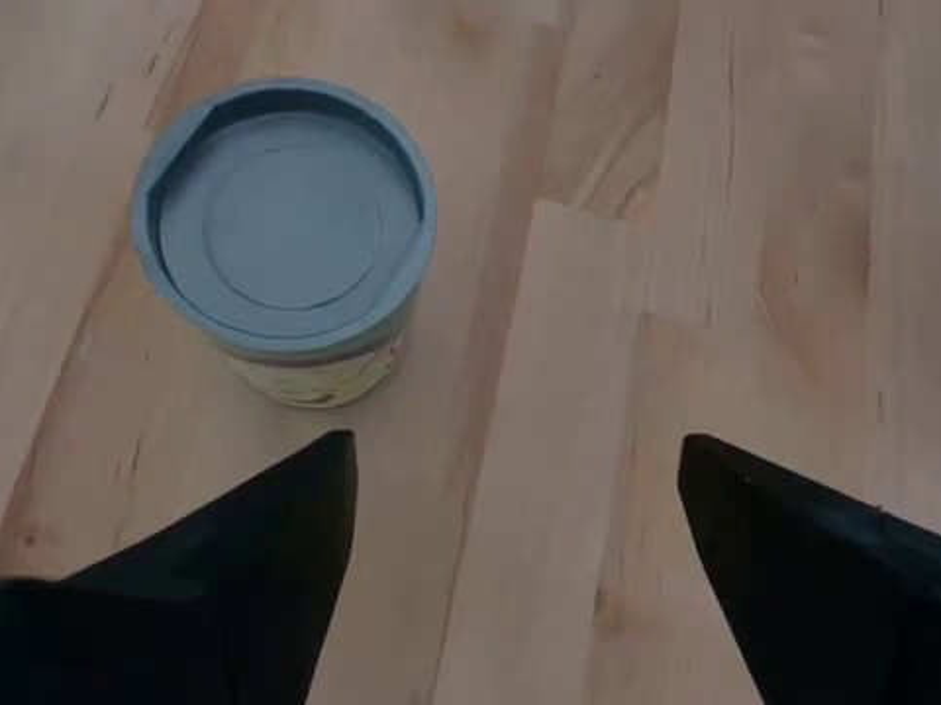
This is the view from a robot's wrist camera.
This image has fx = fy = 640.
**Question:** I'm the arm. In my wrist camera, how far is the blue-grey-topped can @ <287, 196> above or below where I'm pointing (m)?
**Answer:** 0.040 metres up

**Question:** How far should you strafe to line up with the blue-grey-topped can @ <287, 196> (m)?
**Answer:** 0.054 metres left

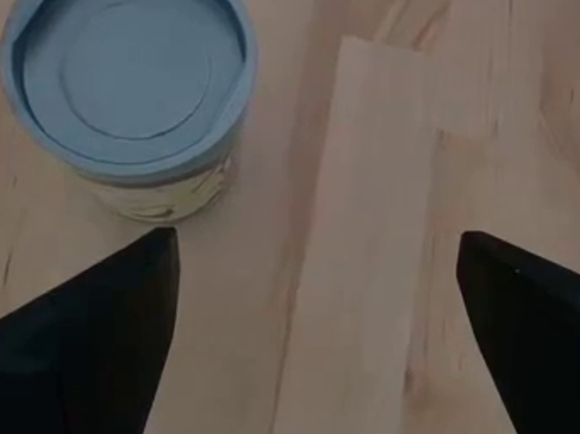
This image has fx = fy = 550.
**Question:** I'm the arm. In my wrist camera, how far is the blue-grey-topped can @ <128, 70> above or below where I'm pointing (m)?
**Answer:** 0.029 metres up

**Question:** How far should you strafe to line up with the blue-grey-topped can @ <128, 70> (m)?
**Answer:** 0.052 metres left

